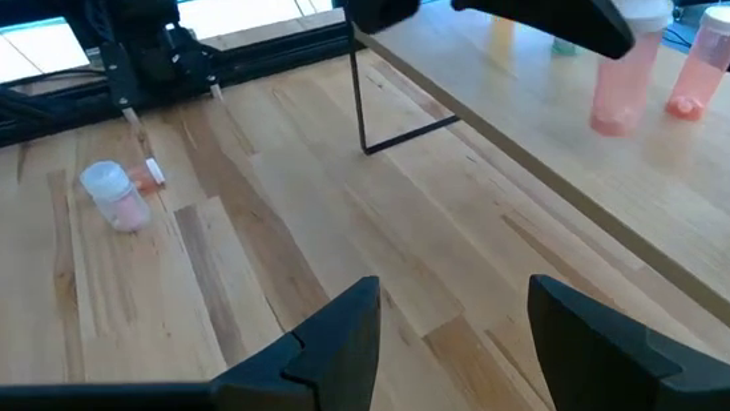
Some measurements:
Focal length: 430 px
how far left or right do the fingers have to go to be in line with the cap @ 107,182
Left by 286 millimeters.
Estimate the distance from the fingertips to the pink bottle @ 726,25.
238 millimeters.
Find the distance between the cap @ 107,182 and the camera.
373 millimeters.
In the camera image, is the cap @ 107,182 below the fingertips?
No.
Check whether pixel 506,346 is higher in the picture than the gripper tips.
No.
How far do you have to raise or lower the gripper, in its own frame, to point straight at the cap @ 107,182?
Down by 45 millimeters.
